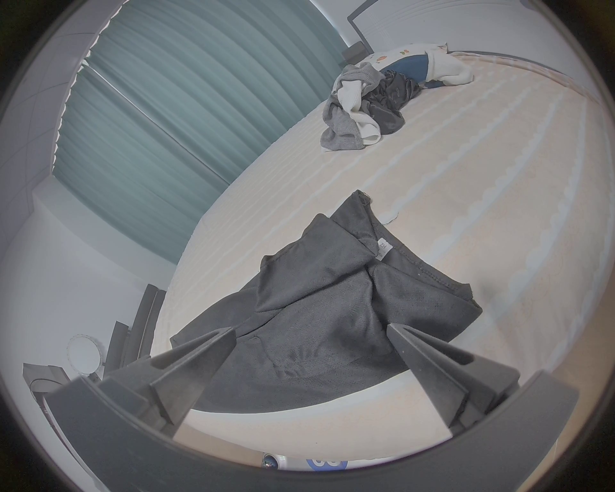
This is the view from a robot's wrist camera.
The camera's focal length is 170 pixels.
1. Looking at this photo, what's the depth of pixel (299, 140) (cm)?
69.0cm.
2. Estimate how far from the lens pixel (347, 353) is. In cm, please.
13.4cm.
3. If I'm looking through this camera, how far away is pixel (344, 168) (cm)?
31.4cm.
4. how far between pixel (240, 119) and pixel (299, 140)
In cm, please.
101.0cm.
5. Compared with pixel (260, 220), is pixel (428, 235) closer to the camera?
Yes.
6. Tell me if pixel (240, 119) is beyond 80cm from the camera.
Yes.
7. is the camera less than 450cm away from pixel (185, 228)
Yes.
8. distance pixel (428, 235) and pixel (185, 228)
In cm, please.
239.2cm.
